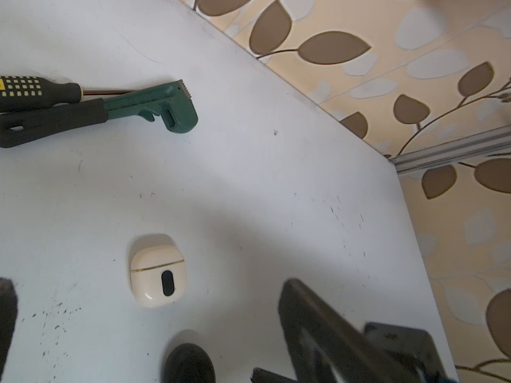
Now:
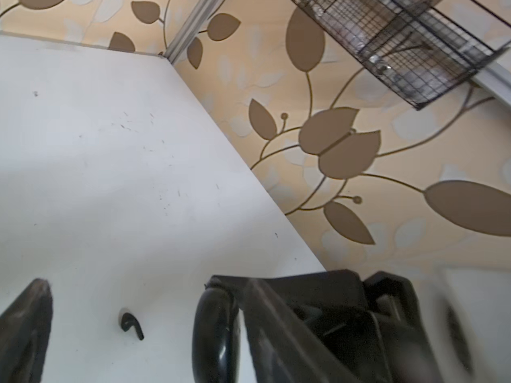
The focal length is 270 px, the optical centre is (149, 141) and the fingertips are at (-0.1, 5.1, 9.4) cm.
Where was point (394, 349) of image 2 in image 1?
out of view
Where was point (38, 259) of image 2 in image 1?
[234, 277]
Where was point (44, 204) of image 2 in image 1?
[251, 235]
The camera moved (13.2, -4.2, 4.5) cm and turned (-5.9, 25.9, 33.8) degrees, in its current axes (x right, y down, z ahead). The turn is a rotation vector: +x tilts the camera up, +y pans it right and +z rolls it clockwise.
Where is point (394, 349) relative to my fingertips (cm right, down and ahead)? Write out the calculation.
Same point in image 1: out of view, so can't triangulate
Depth by eye ≈ 12.4 cm
Right of the camera ≈ 11.3 cm
Down from the camera ≈ 9.0 cm
From the fingertips = (right, down, depth) − fingertips = (11.3, 9.0, 12.4) − (-0.1, 5.1, 9.4) = (11.4, 3.9, 3.0) cm
Between the fingers? no
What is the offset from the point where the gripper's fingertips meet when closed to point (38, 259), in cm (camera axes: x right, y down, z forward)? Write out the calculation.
Same point in image 1: (234, 277)
Lens distortion: small
Without the rotation = (234, 277) rotated by (5.9, -25.9, -33.8) degrees = (161, 207)
Parallax in x = 161 − 38 = 123 px
Pixels from centre = 161 − 149 = 12 px
Depth = (focal length × move right − pixels from centre × move ahead) / parallax = (270 × 13.2 − 12 × 4.5) / 123 = (3564 − 54) / 123 = 3510 / 123 = 28.5 cm
Right of the camera ≈ -11.7 cm
Down from the camera ≈ 11.7 cm
From the fingertips = (right, down, depth) − fingertips = (-11.7, 11.7, 28.5) − (-0.1, 5.1, 9.4) = (-11.6, 6.6, 19.1) cm
Between the fingers? no
